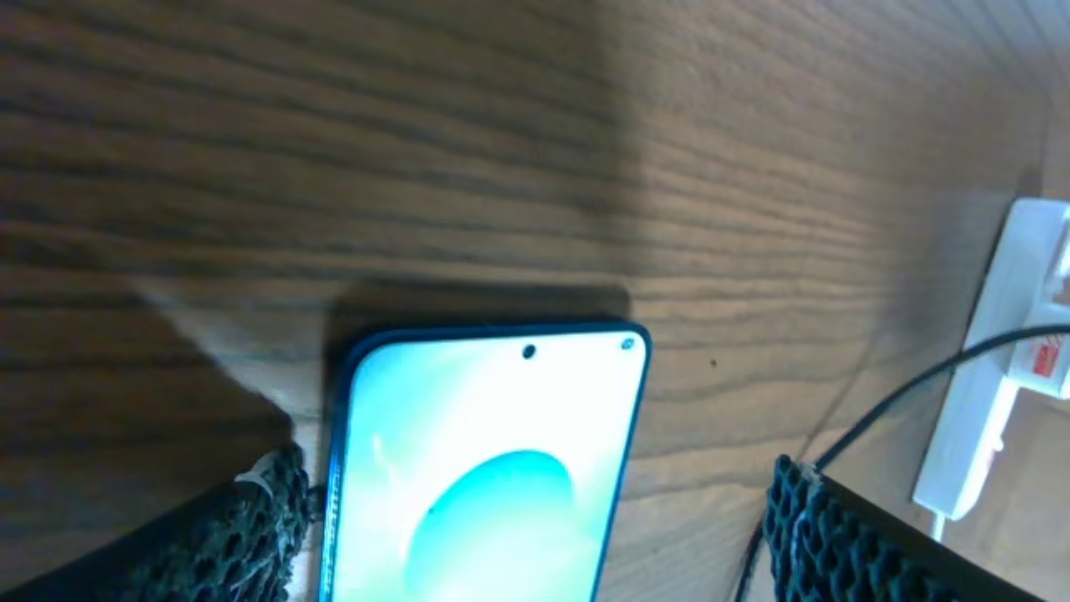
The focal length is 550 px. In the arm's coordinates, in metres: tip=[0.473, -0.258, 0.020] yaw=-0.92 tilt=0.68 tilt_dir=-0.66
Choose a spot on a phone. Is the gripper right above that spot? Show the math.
Phone: pixel (485, 412)
Going straight down, the gripper lands at: (477, 448)
Offset right in the image ≈ 0.002 m
Offset up in the image ≈ 0.007 m
Image right, in the arm's axes = (cos(yaw), sin(yaw)) = (cos(-0.92), sin(-0.92)) = (0.606, -0.796)
Image up, in the arm's axes = (-sin(yaw), cos(yaw)) = (0.796, 0.606)
Move = offset right × image right + offset up × image up = 0.002 × (0.606, -0.796) + 0.007 × (0.796, 0.606) = (0.007, 0.003) m
Target = tip + move = (0.473, -0.258) + (0.007, 0.003) = (0.480, -0.255) m
Distance to move = √(0.007² + 0.003²) = 0.008 m
Lined up (within 0.02 m)? 0.008 < 0.02, so yes
